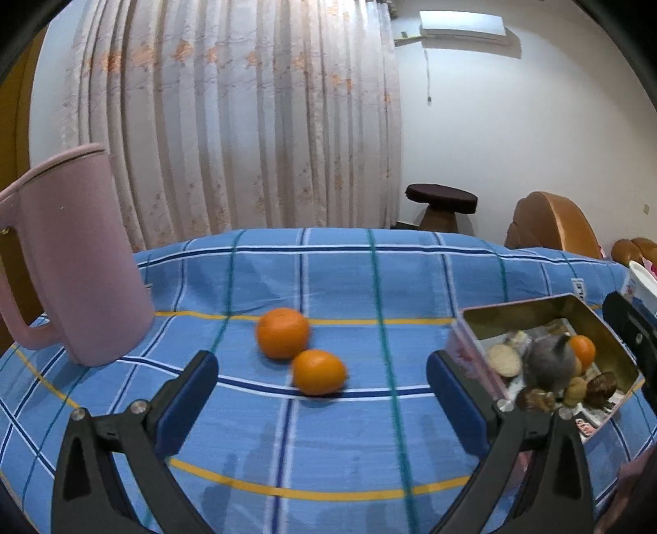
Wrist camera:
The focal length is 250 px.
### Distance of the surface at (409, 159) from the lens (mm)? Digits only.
2140

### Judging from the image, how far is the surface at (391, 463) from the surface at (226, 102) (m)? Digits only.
1.190

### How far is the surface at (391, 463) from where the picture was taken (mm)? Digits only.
124

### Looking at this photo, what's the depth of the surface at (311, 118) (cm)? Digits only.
113.7

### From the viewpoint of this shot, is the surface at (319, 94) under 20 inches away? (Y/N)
N

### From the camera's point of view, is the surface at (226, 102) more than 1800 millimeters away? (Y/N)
N

